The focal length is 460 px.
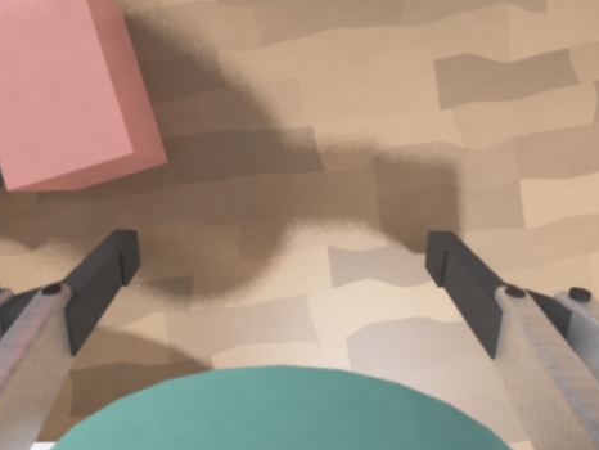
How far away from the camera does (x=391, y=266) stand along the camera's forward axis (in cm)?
16.6

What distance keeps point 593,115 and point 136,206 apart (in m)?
0.163

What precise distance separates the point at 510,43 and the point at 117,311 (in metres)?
0.166

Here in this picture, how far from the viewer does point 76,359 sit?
16.1cm

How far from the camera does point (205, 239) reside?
0.527 ft

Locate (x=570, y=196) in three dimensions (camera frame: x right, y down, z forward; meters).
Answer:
(0.095, -0.011, 0.169)

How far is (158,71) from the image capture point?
155 millimetres

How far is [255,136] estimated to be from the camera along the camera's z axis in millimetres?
159

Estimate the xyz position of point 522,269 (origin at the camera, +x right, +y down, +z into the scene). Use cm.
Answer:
(7.8, 1.5, 16.9)

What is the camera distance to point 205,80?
0.156 meters

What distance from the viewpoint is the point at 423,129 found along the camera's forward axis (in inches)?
6.42

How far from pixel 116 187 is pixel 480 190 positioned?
0.127 metres

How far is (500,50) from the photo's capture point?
0.163m

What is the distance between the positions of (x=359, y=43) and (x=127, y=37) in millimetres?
79
